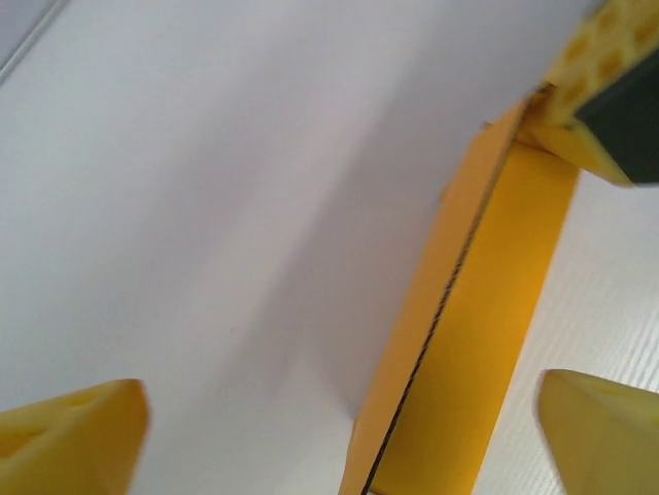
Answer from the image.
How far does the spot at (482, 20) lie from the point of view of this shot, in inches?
11.7 in

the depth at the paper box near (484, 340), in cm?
15.6 cm

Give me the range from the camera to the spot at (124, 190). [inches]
12.7 in

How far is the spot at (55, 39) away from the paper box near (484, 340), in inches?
18.0 in

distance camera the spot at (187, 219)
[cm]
30.4 cm

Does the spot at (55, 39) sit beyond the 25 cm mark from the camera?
yes

